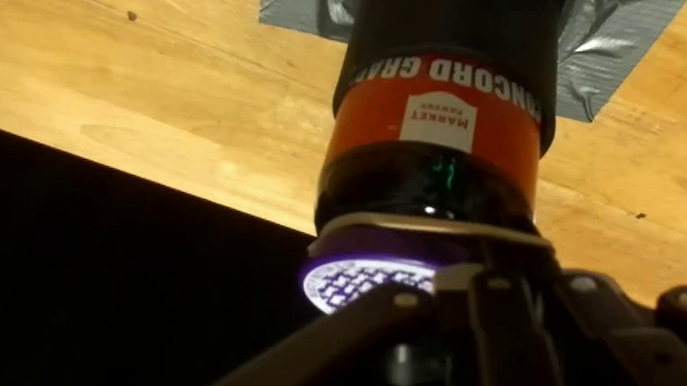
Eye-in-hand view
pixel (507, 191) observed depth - 18.0 centimeters.
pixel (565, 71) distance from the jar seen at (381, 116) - 13.4 centimeters.
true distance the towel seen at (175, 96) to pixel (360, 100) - Can't see any towel.
